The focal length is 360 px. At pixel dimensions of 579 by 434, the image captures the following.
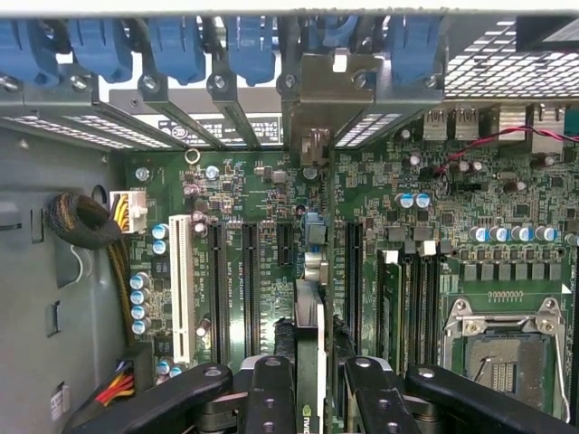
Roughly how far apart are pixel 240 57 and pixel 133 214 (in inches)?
5.19

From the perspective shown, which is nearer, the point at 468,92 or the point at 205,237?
the point at 468,92

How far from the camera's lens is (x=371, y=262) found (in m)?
0.21

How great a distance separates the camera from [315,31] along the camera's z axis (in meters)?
0.10

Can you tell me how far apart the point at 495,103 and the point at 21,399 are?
9.91 inches

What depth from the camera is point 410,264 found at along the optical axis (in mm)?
211

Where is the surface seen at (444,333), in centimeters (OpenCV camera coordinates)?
(9.6, 6.9, 21.8)

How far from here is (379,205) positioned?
214 mm

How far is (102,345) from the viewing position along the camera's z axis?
0.20 metres

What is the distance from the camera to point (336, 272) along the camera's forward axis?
216 mm

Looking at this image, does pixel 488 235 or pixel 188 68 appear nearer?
pixel 188 68

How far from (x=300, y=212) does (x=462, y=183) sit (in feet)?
0.32

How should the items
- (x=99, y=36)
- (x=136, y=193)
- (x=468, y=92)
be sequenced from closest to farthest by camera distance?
(x=99, y=36)
(x=468, y=92)
(x=136, y=193)

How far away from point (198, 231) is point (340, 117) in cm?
11.5

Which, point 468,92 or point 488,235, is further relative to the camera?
point 488,235

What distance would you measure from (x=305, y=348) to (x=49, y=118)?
122mm

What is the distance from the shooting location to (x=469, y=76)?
0.14 m

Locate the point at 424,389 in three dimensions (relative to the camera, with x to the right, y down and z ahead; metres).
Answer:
(0.037, 0.045, 0.095)

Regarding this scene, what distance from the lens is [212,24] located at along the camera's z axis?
94 mm

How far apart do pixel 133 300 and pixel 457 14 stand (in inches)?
8.18

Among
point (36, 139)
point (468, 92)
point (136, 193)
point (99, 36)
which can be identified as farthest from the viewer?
point (136, 193)

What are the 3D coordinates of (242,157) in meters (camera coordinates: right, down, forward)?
(-0.028, -0.038, 0.212)

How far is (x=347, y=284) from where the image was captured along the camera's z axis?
0.702 feet
